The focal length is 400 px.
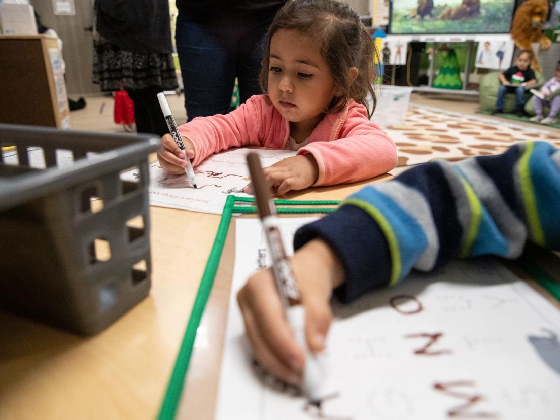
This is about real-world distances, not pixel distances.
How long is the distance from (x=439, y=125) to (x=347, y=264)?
2.51m

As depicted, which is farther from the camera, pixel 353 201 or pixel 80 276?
pixel 353 201

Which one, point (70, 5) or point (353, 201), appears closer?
point (353, 201)

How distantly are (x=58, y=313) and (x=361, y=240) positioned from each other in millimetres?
208

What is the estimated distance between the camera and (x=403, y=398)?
0.21 m

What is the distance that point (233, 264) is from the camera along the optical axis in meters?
0.34

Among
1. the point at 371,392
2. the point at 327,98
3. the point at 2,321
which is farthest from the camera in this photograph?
the point at 327,98

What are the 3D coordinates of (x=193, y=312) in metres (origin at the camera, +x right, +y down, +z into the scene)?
(-0.06, 0.07, 0.27)

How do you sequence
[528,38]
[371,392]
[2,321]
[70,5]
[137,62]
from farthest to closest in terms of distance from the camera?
[70,5] → [528,38] → [137,62] → [2,321] → [371,392]

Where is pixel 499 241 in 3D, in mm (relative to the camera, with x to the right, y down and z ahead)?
(179, 25, 326)

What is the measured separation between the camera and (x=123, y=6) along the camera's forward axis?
5.04 ft

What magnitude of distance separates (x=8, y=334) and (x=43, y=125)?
5.73ft

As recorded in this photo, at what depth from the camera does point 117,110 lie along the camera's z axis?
7.77 ft

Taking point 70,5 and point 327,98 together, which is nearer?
point 327,98

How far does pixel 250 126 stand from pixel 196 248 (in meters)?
0.48

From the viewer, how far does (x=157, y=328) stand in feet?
0.87

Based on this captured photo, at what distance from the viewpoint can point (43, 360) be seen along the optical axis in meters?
0.24

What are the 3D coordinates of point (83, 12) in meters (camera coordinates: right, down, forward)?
(-1.83, -1.84, 3.76)

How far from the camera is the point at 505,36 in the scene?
317 cm

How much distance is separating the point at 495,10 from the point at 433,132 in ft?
5.76

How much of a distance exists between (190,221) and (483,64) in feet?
11.9

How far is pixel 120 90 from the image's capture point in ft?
6.58

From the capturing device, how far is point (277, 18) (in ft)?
2.62
